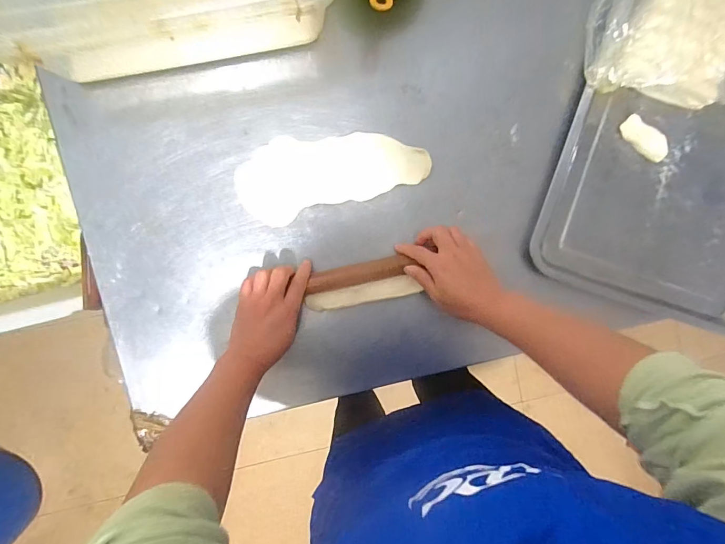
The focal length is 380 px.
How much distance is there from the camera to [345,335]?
1.767 feet

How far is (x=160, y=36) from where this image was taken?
380 millimetres

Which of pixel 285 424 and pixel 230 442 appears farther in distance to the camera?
pixel 285 424

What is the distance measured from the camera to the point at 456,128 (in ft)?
1.703

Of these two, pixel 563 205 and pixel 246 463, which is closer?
pixel 563 205

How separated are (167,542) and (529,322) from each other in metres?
0.360

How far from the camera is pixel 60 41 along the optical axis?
36.6 cm

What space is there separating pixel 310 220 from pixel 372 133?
14.2cm

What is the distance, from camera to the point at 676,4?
17.80 inches

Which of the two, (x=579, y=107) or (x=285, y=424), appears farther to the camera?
(x=285, y=424)

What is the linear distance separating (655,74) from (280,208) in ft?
1.613

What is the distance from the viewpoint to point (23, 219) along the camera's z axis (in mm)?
670

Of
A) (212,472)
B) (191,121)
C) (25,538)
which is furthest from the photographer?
(25,538)

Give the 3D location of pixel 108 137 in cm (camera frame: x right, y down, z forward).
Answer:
(-32.2, -17.1, 48.8)

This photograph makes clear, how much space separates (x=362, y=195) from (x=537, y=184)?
0.244 meters

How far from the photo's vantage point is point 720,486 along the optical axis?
0.225m

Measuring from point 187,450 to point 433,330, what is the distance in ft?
1.071

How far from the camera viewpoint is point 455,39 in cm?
50.4

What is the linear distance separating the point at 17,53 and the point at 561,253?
65.2cm

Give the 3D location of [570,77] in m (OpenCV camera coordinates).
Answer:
(0.280, -0.262, 0.516)

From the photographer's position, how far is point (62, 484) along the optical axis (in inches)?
50.31

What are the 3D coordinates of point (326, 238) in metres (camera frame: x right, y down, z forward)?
(-0.048, -0.046, 0.519)

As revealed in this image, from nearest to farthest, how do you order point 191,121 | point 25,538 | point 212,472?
point 212,472, point 191,121, point 25,538
